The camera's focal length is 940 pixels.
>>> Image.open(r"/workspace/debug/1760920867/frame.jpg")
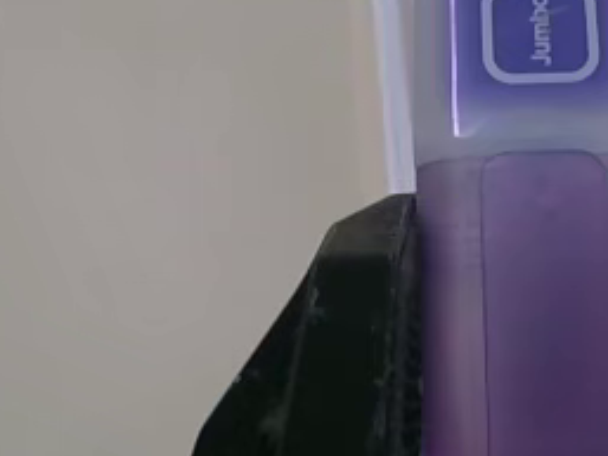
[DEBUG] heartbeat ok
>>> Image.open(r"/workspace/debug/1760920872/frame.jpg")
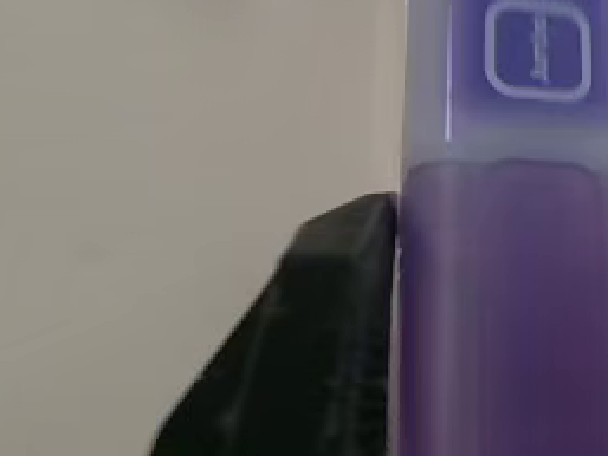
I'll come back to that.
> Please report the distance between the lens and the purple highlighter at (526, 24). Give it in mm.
~98 mm.
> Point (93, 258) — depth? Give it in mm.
~136 mm.
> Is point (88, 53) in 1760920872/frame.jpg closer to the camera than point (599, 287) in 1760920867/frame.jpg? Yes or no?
No.
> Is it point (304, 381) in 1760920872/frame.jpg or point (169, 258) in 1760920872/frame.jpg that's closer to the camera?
Point (304, 381) in 1760920872/frame.jpg.
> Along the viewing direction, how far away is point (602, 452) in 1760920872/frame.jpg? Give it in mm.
~91 mm.
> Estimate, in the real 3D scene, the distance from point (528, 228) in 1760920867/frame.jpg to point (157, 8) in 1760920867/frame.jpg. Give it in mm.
~109 mm.
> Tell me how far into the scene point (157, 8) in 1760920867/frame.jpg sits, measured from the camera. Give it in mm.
~178 mm.
